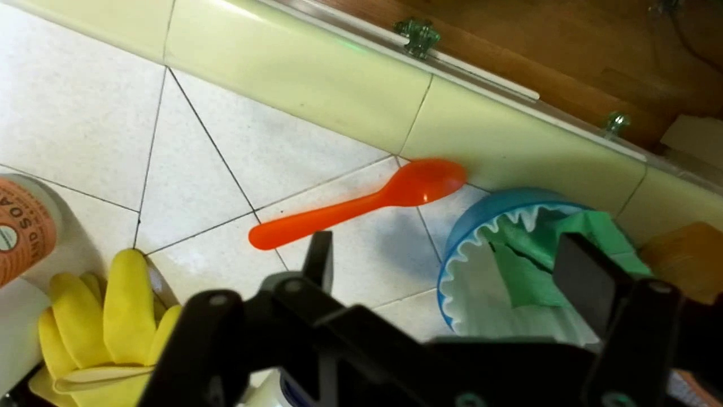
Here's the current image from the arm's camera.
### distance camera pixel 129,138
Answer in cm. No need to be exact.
approximately 27 cm

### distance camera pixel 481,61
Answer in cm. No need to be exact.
approximately 115 cm

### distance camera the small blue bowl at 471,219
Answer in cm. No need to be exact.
approximately 25 cm

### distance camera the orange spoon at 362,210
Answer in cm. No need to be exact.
approximately 29 cm

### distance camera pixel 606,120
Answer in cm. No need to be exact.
approximately 121 cm

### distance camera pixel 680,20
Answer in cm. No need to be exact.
approximately 109 cm

